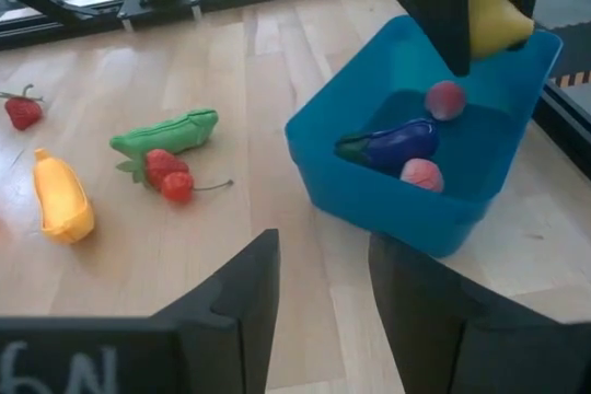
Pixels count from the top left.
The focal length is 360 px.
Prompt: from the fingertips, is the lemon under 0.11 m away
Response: no

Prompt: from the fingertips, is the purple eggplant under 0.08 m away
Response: no

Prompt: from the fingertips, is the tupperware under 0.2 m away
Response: yes

